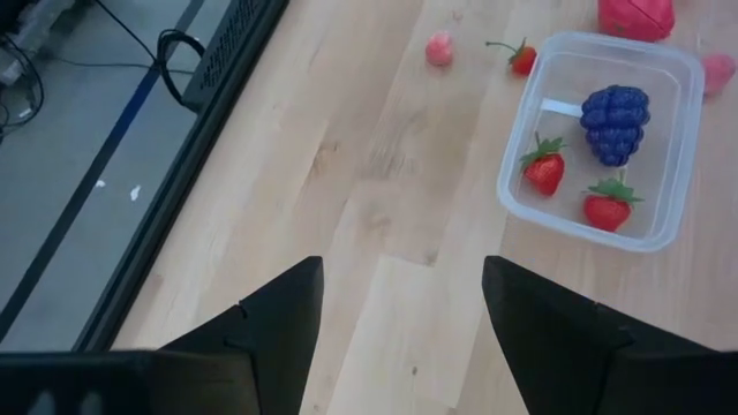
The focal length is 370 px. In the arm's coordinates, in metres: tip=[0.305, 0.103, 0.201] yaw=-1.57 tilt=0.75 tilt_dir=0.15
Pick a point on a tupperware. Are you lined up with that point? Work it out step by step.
Tupperware: pixel (680, 138)
Going straight down, the gripper lands at: (421, 333)
Gap right in the picture ≈ 0.198 m
Gap up in the picture ≈ 0.129 m
Picture right, in the arm's axes = (cos(yaw), sin(yaw)) = (cos(-1.57), sin(-1.57)) = (0.001, -1.000)
Picture up, in the arm's axes = (-sin(yaw), cos(yaw)) = (1.000, 0.001)
Move = gap right × picture right + gap up × picture up = 0.198 × (0.001, -1.000) + 0.129 × (1.000, 0.001) = (0.129, -0.198) m
Target = tip + move = (0.305, 0.103) + (0.129, -0.198) = (0.434, -0.095) m
Distance to move = √(0.129² + (-0.198)²) = 0.236 m
Lined up (within 0.02 m)? 0.236 ≥ 0.02, so no
